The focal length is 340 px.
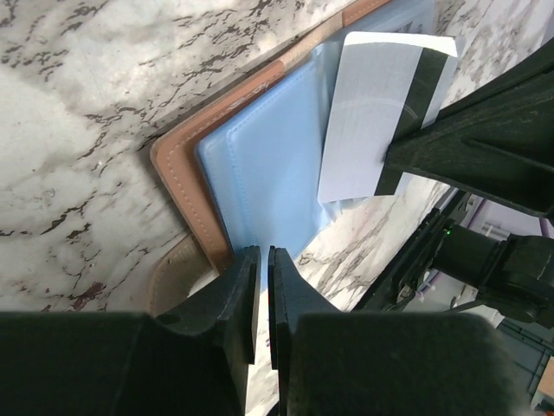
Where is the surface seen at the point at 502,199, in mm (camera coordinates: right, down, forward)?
(109, -6, 165)

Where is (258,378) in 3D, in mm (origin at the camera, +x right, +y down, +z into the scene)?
(-14, 110, 224)

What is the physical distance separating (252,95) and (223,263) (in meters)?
0.07

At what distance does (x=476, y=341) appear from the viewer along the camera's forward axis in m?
0.03

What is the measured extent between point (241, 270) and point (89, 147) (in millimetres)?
59

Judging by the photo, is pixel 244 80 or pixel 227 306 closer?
pixel 227 306

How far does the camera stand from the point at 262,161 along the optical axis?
0.13m

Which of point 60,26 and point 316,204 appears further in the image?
point 316,204

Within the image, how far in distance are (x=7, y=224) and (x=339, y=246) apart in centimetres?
18.8

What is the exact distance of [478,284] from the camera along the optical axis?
380 mm

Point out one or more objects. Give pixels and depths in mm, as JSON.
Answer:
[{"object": "white card", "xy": [365, 107], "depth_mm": 154}, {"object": "pale blue sleeve", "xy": [260, 173], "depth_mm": 133}]

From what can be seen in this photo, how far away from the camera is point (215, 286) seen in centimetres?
9.6

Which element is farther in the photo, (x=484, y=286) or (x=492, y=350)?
(x=484, y=286)

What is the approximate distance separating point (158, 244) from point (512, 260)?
37.0cm

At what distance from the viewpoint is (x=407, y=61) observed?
0.14 metres

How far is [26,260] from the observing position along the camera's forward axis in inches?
3.58

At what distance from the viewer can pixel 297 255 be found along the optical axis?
18.2 centimetres

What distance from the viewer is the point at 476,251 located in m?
0.38
